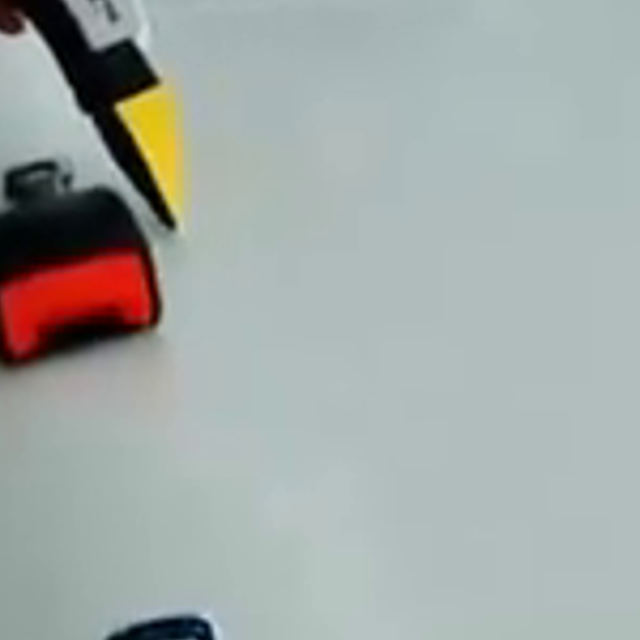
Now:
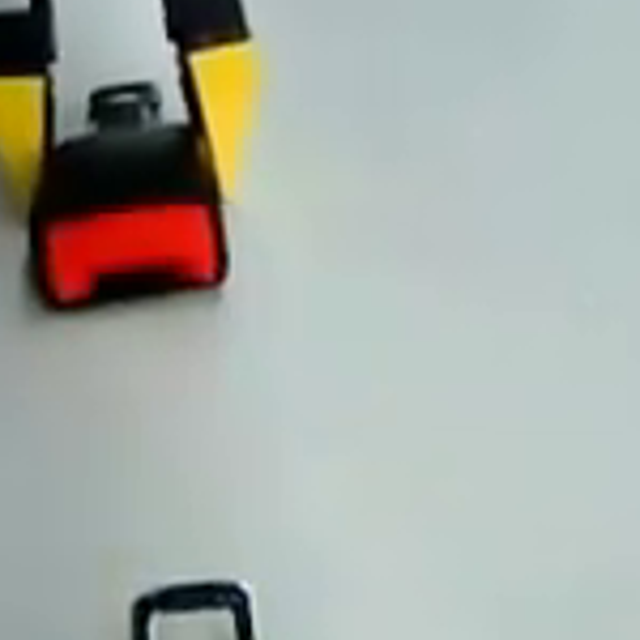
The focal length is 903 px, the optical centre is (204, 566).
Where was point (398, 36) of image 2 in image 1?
[299, 87]
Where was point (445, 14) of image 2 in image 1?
[342, 62]
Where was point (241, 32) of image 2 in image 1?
[150, 80]
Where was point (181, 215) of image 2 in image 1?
[114, 265]
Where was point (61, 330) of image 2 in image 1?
[15, 382]
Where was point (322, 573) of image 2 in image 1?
[277, 565]
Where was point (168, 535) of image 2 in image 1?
[133, 549]
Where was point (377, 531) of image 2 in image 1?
[324, 523]
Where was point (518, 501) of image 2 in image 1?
[450, 482]
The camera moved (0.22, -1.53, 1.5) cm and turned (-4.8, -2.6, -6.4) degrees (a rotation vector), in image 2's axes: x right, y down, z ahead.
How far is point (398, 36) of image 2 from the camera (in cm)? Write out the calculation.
Same point in image 1: (299, 87)
Lens distortion: too large to triangulate
Depth ≈ 36.7 cm
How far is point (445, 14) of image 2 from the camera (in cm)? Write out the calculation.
Same point in image 1: (342, 62)
Lens distortion: too large to triangulate
Depth ≈ 39.3 cm
